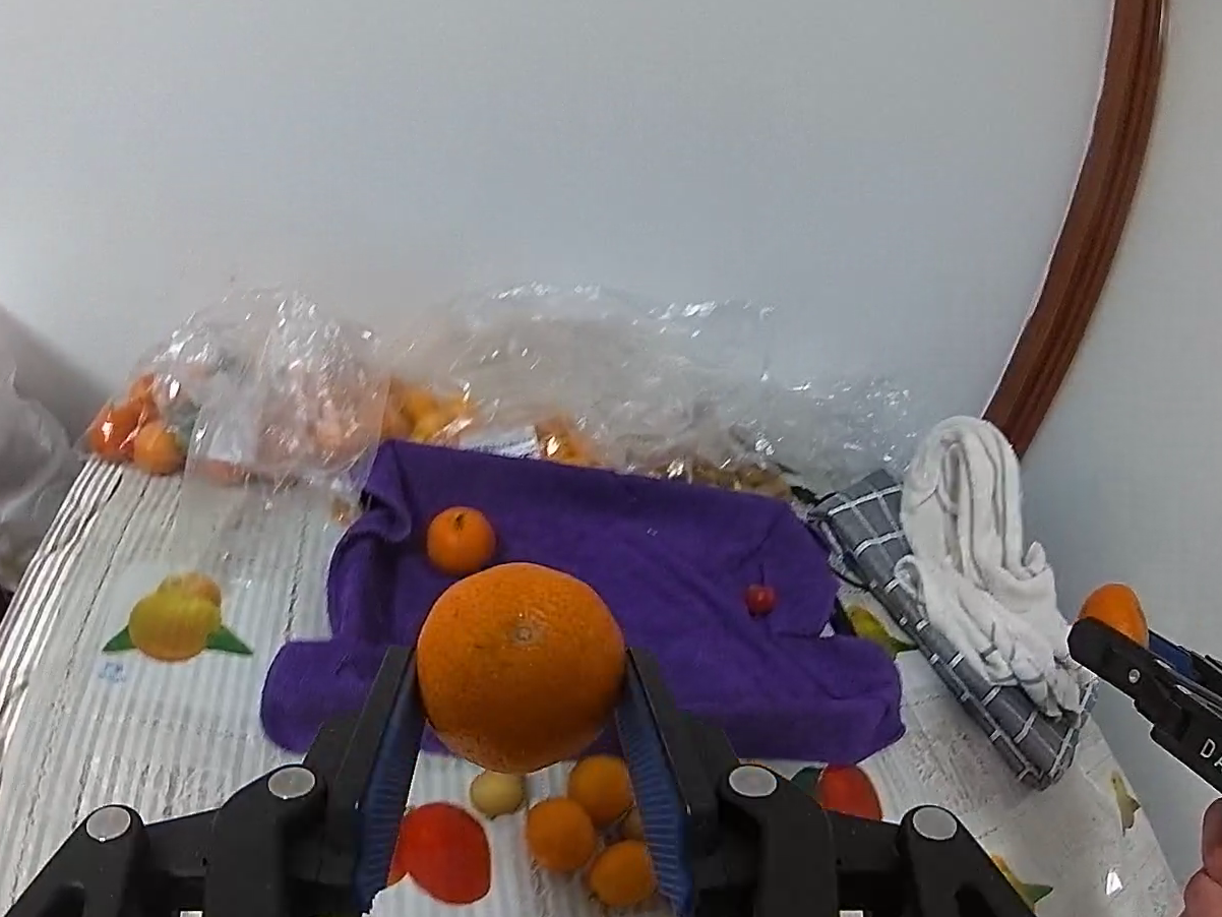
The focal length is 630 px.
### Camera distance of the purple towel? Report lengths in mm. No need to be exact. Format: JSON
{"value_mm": 442}

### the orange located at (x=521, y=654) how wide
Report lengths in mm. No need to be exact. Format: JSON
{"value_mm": 37}

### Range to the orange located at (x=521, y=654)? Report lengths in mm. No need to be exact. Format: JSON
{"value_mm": 102}

